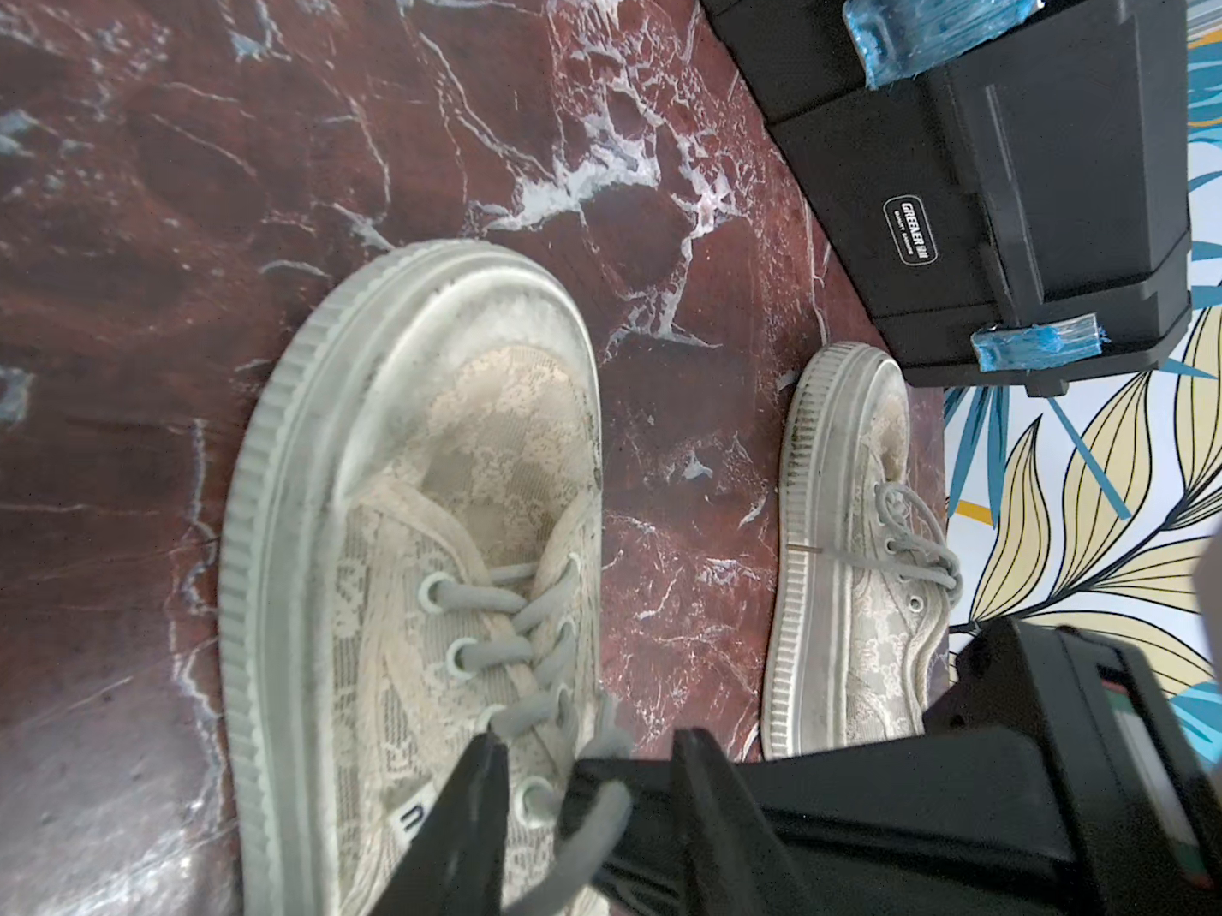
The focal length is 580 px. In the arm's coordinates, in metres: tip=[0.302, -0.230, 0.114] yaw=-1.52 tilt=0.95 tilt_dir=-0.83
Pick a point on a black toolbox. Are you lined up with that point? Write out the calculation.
Black toolbox: pixel (968, 139)
Where the gripper would land if lowered vertically: (430, 685)
Error right in the picture ≈ 0.279 m
Error up in the picture ≈ 0.208 m
Picture right, in the arm's axes = (cos(yaw), sin(yaw)) = (cos(-1.52), sin(-1.52)) = (0.051, -0.999)
Picture up, in the arm's axes = (-sin(yaw), cos(yaw)) = (0.999, 0.051)
Move = error right * picture right + error up * picture up = 0.279 * (0.051, -0.999) + 0.208 * (0.999, 0.051) = (0.222, -0.268) m
New position = tip + move = (0.302, -0.230) + (0.222, -0.268) = (0.524, -0.498) m
Distance to move = sqrt(0.222^2 + (-0.268)^2) = 0.348 m
Lined up (within 0.02 m)? 0.348 >= 0.02, so no
